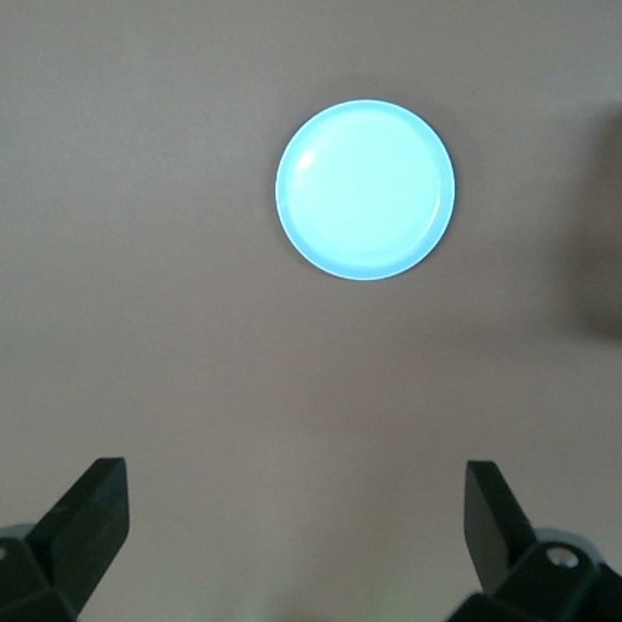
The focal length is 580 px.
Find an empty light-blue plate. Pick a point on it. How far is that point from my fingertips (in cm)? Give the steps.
Where the fingertips would meet: pixel (295, 493), depth ≈ 16.4 cm
Empty light-blue plate: pixel (366, 190), depth ≈ 60.9 cm
Ahead = object depth − fingertip depth = 60.9 − 16.4 = 44.5 cm
Right of the fingertips ≈ 4.7 cm
Down from the fingertips ≈ -15.3 cm
Total distance = √(ahead² + right² + down²) = √(44.5² + 4.7² + (-15.3)²) = 47.3 cm
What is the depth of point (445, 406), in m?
0.649
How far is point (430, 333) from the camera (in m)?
0.637
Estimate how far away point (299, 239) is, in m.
0.615
